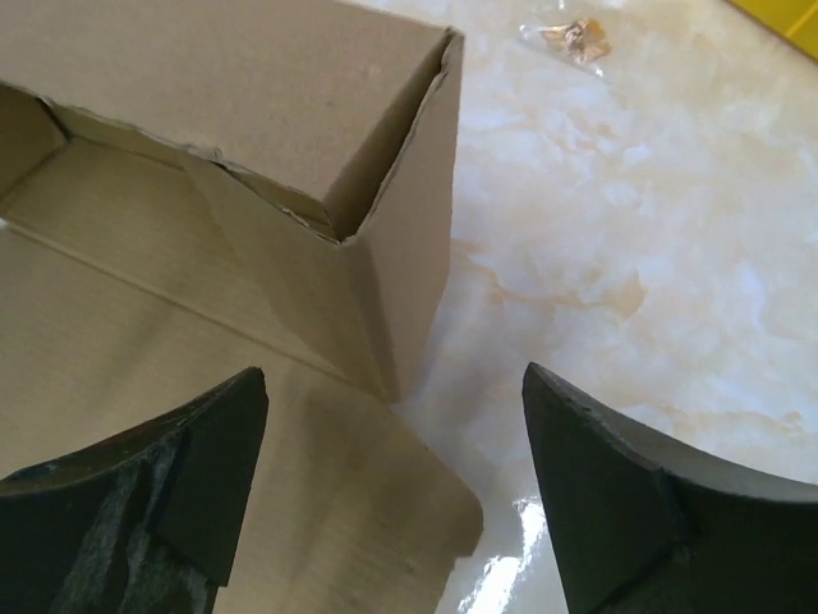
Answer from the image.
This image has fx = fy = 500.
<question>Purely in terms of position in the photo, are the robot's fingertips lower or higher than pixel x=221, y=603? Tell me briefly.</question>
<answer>In the photo, the robot's fingertips appear higher than pixel x=221, y=603.</answer>
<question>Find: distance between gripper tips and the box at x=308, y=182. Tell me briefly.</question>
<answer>Distance from the fingertips to the box at x=308, y=182: 77 mm.</answer>
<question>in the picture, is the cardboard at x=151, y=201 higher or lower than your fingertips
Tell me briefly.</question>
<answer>The cardboard at x=151, y=201 is higher in the picture.</answer>
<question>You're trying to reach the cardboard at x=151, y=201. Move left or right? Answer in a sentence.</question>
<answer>To reach the cardboard at x=151, y=201, the hand has to go left.</answer>
